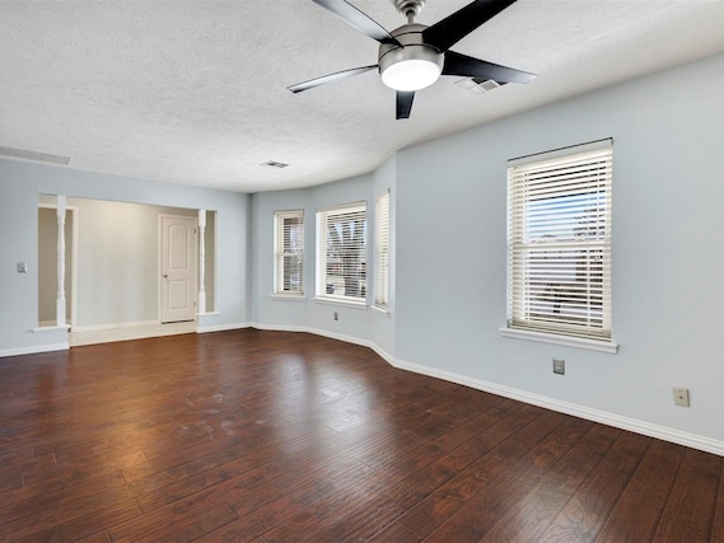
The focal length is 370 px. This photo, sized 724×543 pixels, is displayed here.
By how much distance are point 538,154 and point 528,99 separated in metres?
0.44

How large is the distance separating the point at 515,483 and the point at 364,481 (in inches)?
32.1

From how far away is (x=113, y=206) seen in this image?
6544mm

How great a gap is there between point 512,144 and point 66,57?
3.33 metres

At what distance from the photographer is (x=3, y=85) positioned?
8.67ft

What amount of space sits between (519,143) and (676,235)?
1.34m

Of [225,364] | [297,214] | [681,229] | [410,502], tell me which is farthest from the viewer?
[297,214]

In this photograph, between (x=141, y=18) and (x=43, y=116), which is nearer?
(x=141, y=18)

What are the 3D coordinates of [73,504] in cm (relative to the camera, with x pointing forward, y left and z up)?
(178, 141, -114)

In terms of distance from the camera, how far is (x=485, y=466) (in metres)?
2.22

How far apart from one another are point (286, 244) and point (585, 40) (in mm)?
5137

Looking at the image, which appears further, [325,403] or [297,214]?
[297,214]

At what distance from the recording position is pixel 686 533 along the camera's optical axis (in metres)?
1.71

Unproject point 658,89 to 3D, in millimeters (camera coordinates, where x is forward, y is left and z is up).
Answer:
(2621, -2011, 1237)

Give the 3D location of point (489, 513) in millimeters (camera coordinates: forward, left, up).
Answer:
(1805, -602, -1151)

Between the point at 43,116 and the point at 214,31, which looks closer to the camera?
the point at 214,31

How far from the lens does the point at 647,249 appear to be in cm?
266

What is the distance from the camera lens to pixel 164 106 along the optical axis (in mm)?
3000

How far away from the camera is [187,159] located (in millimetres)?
4497

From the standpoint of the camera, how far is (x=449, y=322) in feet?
12.3

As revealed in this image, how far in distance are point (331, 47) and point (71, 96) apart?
2126 mm

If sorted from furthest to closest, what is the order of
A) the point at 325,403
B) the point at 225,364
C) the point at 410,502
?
1. the point at 225,364
2. the point at 325,403
3. the point at 410,502

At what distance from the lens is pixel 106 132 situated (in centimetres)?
358
